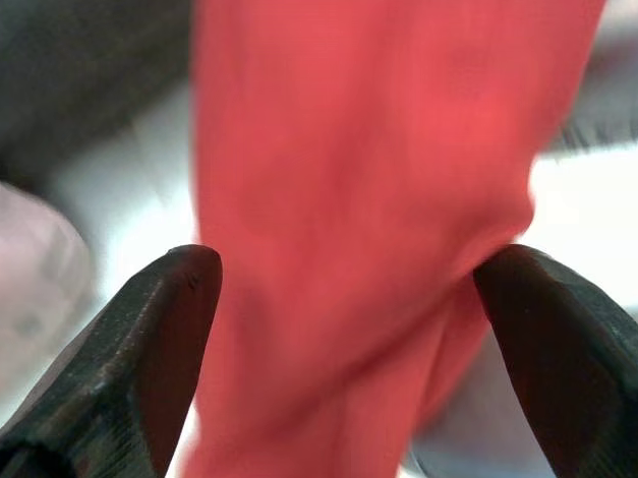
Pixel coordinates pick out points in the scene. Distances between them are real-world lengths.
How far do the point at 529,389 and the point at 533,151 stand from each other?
4.6 centimetres

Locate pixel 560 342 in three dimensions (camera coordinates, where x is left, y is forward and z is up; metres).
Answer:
(-0.040, 0.068, -0.017)

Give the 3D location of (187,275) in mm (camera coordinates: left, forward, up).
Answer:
(26, 80, -7)

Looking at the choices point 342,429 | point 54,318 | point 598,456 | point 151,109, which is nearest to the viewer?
point 598,456

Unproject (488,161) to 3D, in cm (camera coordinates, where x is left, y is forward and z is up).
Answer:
(-3.3, 7.9, 1.5)

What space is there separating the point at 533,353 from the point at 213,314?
0.223 feet

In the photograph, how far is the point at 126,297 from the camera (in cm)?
6.8

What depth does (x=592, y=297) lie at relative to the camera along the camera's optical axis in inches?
2.67

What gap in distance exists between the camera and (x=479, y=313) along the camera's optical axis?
0.292ft

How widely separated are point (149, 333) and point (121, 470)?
2.0 centimetres

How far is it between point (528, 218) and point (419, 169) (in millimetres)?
24

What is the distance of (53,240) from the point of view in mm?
594

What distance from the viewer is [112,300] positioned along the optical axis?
6.7 centimetres

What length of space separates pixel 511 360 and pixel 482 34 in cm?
6.3

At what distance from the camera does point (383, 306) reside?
9.0 cm

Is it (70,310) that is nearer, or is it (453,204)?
(453,204)

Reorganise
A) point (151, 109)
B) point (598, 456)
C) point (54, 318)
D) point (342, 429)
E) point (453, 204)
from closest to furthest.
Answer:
point (598, 456) < point (453, 204) < point (342, 429) < point (54, 318) < point (151, 109)

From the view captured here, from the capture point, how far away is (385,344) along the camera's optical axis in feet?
0.31

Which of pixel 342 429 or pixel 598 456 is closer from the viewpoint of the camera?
pixel 598 456

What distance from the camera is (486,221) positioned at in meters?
0.08

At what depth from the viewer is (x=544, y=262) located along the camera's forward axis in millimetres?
78

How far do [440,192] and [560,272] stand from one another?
1.03 inches
